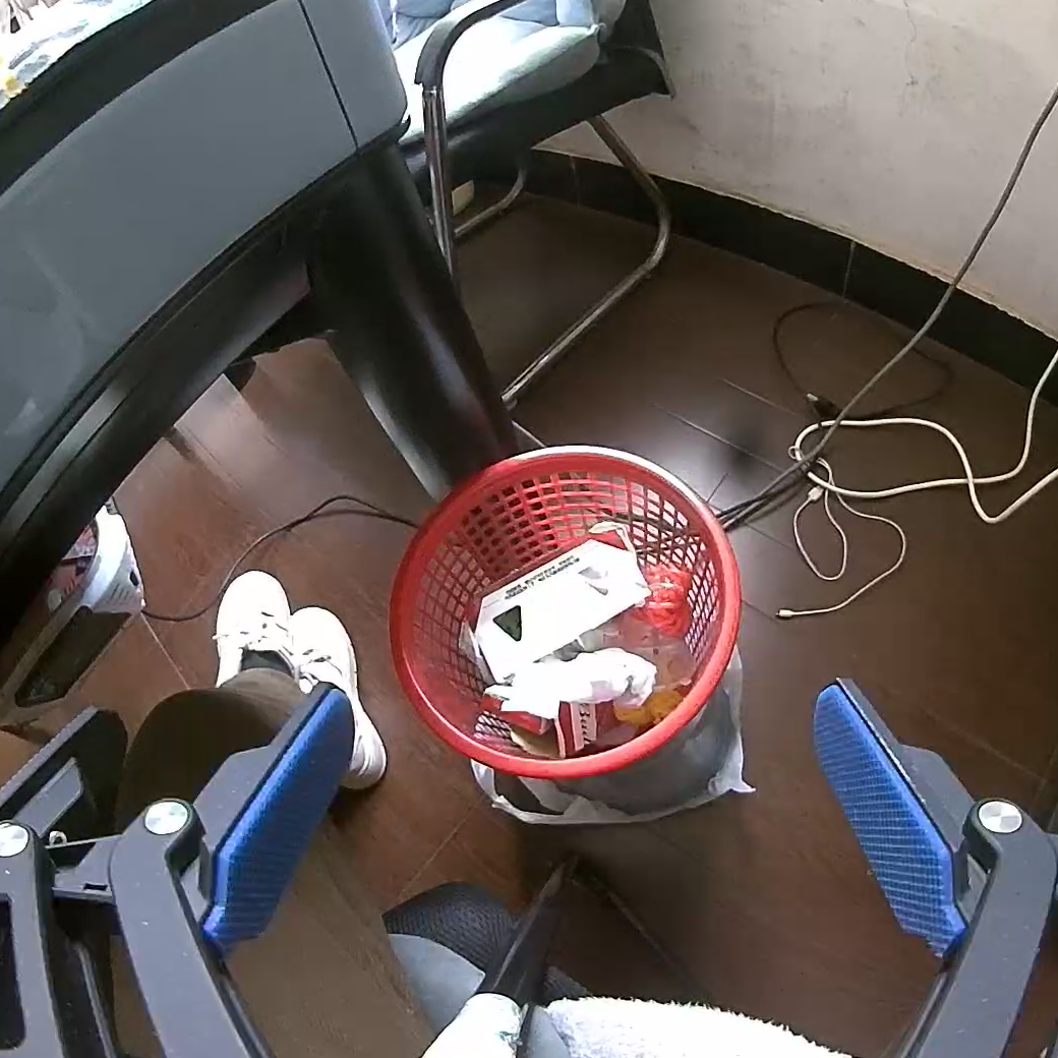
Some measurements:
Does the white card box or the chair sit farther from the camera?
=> the chair
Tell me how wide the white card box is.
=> around 55 mm
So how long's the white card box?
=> around 125 mm
